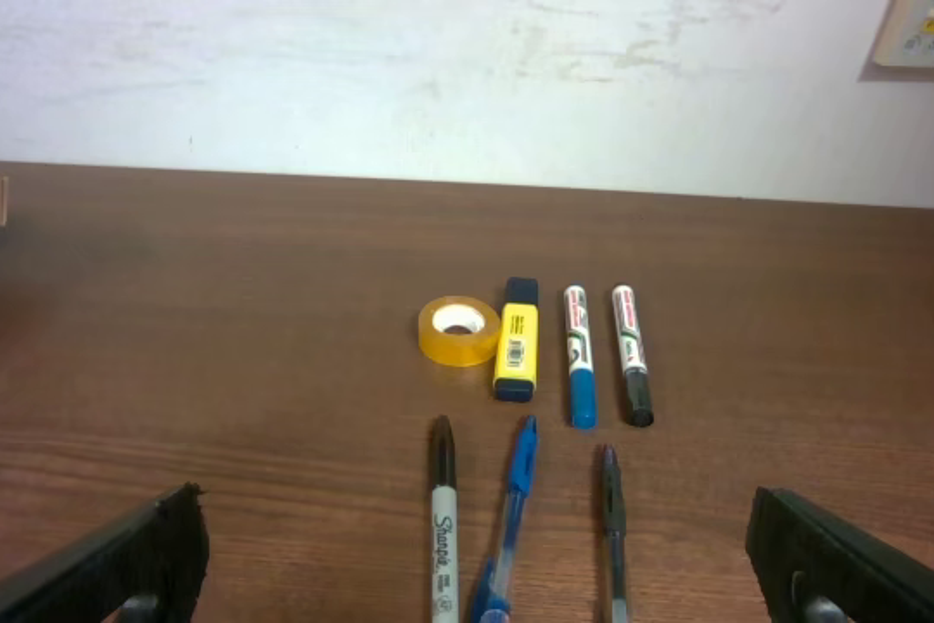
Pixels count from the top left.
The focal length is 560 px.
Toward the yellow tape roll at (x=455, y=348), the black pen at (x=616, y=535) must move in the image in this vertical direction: up.
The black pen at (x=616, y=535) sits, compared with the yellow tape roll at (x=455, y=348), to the right in the photo.
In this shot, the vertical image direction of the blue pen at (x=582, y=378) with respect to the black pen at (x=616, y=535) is up.
